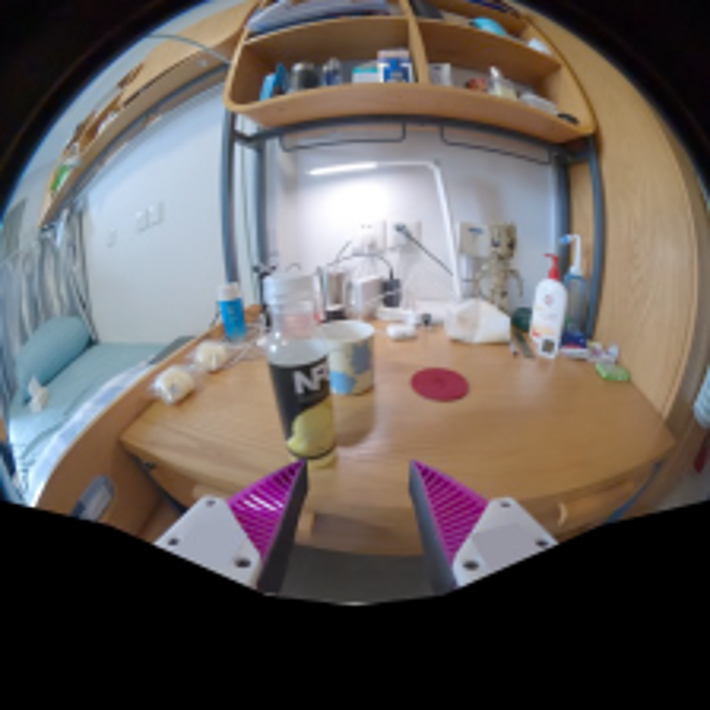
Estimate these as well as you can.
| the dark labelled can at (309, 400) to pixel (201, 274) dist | 0.825 m |
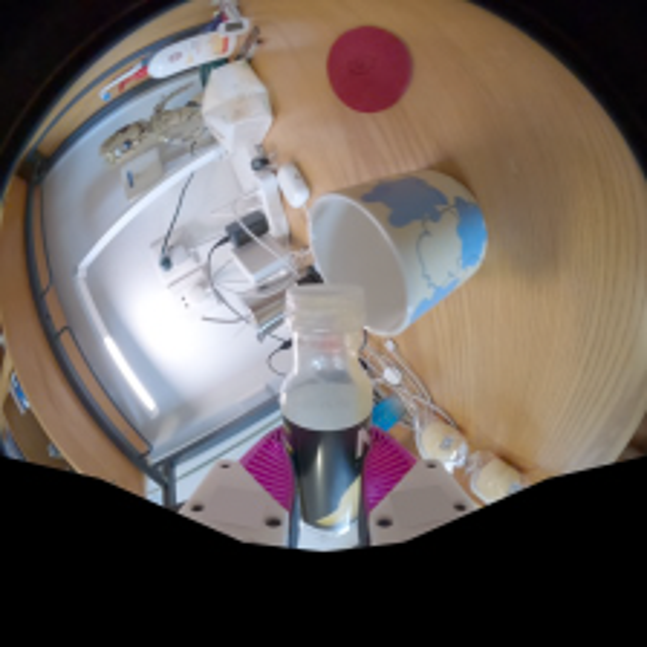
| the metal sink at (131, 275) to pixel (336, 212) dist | 0.456 m |
